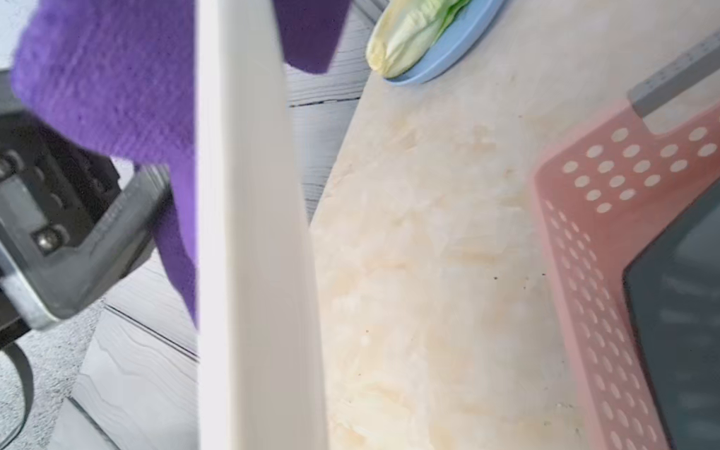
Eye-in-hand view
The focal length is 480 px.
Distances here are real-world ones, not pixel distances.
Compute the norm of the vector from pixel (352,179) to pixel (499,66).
~0.206 meters
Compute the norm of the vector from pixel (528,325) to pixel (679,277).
~0.105 meters
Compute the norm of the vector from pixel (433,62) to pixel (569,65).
~0.162 meters
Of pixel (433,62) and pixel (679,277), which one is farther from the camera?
pixel (433,62)
